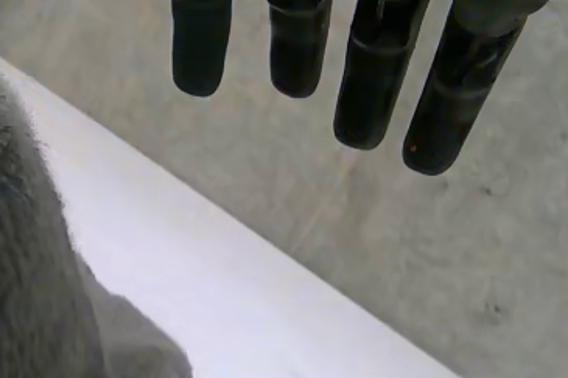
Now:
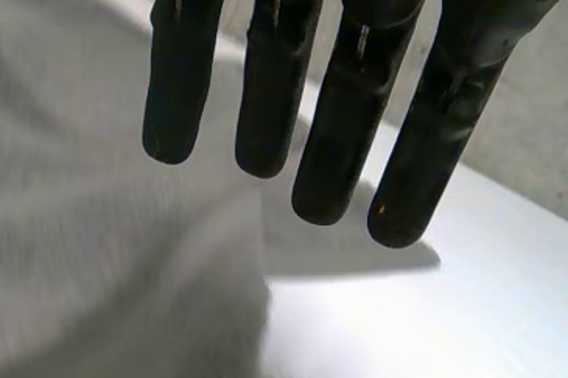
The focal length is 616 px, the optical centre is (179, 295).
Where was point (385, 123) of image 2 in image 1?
[452, 372]
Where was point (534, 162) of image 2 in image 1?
out of view
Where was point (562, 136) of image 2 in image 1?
out of view
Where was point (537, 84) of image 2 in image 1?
out of view
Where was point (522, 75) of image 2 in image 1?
out of view
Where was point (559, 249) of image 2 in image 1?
out of view
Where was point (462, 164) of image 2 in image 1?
out of view
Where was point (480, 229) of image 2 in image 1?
out of view
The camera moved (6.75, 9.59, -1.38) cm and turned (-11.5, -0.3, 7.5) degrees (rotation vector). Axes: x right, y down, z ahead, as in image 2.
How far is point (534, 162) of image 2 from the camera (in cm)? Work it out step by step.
In image 1: out of view, so can't triangulate
Estimated depth ≈ 59.6 cm
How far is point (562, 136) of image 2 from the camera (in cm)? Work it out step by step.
In image 1: out of view, so can't triangulate
Estimated depth ≈ 57.7 cm
